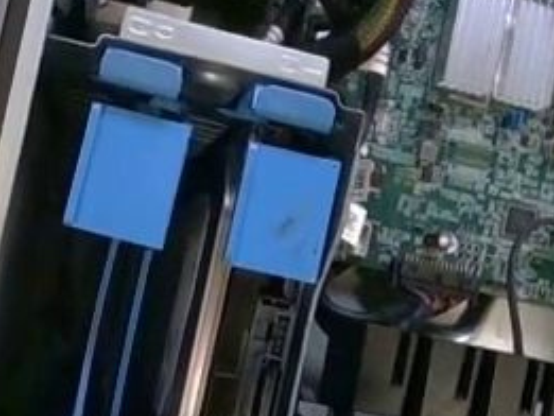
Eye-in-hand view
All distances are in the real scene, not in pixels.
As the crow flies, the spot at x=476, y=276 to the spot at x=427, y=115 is 7 cm.
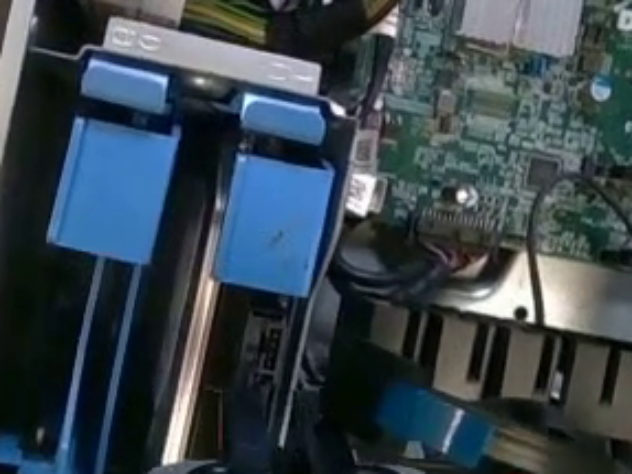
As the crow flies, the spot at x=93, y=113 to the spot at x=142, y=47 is 2 cm.
